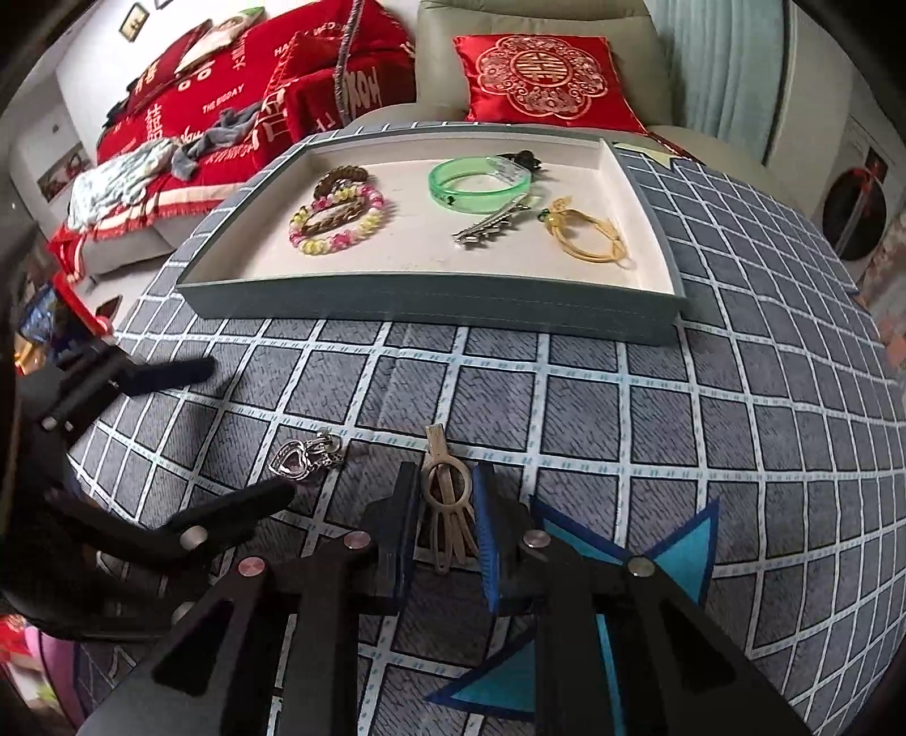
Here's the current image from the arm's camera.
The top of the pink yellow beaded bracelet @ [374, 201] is 2.0cm above the table.
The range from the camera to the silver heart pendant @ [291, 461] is 13.7cm.
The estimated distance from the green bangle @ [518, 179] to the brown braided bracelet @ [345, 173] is 14.3cm.
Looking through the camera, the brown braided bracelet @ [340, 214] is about 22.8cm away.
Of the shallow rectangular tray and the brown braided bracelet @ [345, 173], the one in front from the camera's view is the shallow rectangular tray.
